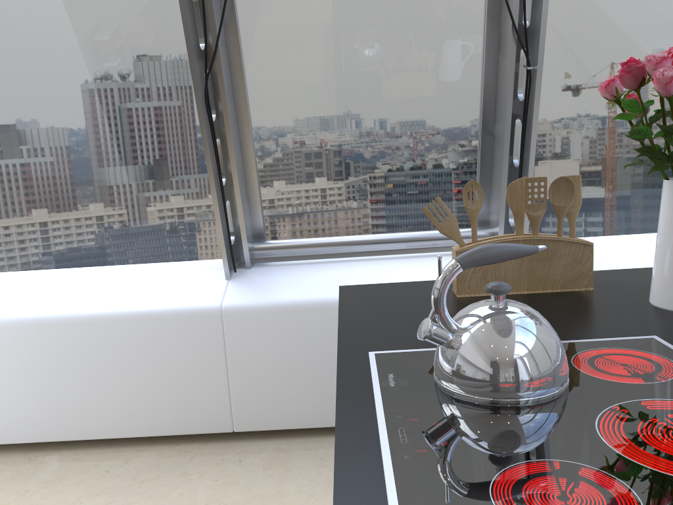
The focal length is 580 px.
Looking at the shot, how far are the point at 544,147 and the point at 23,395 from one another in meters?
2.61

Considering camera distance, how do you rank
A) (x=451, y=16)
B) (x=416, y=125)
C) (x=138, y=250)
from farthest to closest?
(x=138, y=250) → (x=416, y=125) → (x=451, y=16)

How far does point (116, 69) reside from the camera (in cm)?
257

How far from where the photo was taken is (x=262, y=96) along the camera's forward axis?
263 cm

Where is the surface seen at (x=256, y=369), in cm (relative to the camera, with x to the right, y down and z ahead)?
(-35, 51, 254)

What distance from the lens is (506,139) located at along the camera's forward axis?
250 cm

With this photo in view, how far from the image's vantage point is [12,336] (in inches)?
99.5

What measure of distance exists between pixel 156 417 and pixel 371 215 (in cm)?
137

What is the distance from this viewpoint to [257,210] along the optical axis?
284 cm

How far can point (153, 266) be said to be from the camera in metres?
2.99

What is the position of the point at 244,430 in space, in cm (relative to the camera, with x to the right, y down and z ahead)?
(-41, 79, 259)

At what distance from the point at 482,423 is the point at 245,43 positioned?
84.1 inches

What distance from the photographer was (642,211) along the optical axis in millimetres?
2879

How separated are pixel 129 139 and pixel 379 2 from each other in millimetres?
1285

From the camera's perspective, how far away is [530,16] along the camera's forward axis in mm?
2459

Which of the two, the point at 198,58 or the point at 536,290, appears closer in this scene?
the point at 536,290

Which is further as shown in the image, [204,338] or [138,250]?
[138,250]

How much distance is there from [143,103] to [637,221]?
2.44m

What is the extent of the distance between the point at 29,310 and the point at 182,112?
111cm

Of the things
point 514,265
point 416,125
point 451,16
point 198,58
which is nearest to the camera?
point 514,265

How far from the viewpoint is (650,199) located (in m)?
2.85

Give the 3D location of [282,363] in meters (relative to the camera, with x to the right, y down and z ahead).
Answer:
(-0.24, 0.48, 2.53)

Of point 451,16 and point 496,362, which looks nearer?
point 496,362
